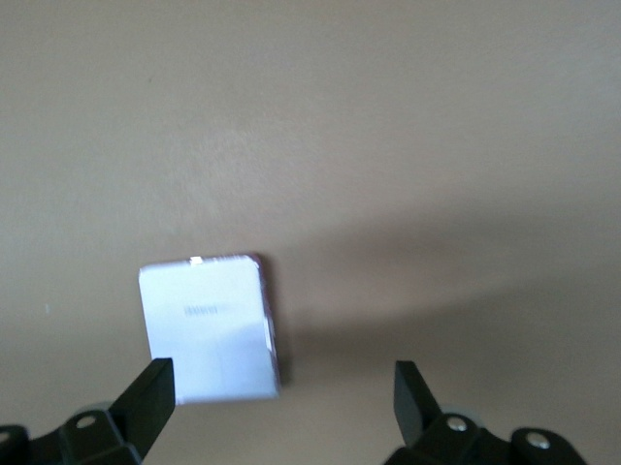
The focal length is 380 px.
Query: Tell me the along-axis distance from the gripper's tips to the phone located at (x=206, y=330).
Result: 0.060 m.
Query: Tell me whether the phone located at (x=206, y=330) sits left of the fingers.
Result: Yes.
